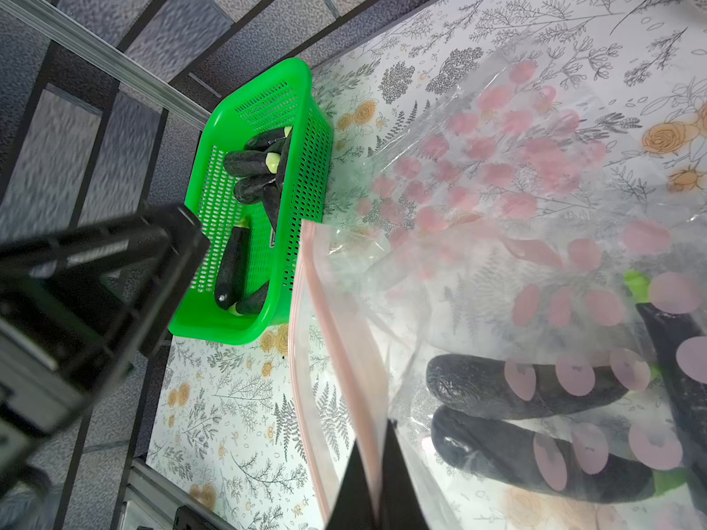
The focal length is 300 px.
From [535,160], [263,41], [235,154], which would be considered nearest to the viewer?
[535,160]

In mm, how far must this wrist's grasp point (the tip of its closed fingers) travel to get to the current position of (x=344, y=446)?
289

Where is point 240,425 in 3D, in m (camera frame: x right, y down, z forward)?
(-0.170, 0.227, 0.461)

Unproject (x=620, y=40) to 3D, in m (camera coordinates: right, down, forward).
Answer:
(0.260, -0.204, 0.273)

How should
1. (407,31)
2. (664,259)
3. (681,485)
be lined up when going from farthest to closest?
1. (407,31)
2. (664,259)
3. (681,485)

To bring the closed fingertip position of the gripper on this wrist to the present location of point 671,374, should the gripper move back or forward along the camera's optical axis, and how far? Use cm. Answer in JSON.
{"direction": "forward", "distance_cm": 9.4}

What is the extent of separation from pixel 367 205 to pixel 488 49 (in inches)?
9.15

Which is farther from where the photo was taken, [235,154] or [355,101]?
[235,154]

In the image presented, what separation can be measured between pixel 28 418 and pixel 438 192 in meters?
0.350

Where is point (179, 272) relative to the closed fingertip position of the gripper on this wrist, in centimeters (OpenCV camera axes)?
(-8.8, -4.8, 5.0)

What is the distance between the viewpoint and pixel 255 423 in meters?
0.443

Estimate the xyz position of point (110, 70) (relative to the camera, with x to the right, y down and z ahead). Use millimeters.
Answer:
(-488, -367, 634)

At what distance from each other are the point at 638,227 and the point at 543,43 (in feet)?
0.723

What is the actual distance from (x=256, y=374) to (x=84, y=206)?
0.464 meters

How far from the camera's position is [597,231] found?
0.814 feet

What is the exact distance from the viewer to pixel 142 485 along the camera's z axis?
582 mm

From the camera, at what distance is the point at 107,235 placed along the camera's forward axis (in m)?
0.135

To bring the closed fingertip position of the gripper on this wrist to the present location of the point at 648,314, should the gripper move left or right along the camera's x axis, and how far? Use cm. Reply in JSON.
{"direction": "right", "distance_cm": 21.7}

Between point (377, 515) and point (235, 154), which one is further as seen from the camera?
point (235, 154)

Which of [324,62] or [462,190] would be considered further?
[324,62]

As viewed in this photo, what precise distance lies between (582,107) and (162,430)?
0.790m

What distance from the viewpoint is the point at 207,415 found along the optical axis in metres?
0.514

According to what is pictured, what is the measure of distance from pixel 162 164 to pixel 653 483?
2.950 feet

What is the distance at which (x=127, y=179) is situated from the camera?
656 mm

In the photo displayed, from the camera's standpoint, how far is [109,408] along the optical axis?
0.606 metres

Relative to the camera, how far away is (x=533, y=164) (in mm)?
295

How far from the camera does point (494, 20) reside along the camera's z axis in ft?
1.191
